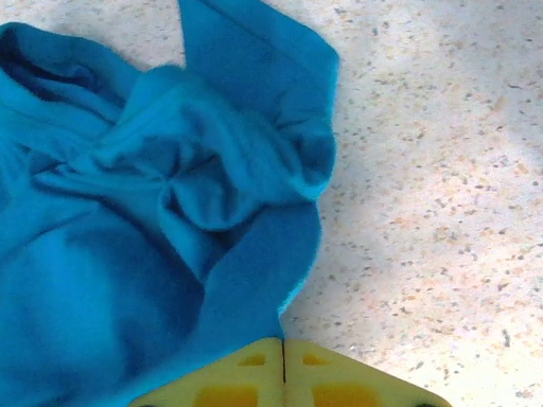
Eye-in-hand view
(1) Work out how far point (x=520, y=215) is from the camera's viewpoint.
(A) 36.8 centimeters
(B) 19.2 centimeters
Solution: B
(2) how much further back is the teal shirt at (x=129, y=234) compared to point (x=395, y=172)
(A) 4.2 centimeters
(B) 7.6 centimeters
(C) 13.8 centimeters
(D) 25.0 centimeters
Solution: A
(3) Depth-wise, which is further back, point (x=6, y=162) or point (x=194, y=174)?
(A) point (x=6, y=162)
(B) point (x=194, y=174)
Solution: A
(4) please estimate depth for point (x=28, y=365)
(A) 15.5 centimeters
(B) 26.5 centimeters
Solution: B
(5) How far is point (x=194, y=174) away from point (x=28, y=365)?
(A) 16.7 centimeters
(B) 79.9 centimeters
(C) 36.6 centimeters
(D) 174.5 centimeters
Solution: A
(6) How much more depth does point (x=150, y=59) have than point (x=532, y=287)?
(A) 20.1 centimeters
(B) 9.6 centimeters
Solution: B
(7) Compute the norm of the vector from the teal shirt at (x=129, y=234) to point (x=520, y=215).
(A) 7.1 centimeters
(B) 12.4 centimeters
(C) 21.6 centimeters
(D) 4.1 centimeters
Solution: C
